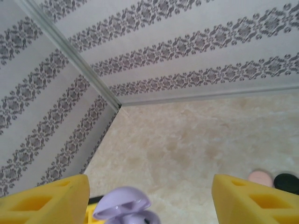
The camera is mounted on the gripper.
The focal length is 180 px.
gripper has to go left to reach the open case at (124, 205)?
Yes.
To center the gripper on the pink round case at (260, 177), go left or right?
right
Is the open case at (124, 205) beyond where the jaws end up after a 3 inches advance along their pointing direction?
No.
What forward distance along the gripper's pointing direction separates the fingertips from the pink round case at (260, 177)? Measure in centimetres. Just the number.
23.3
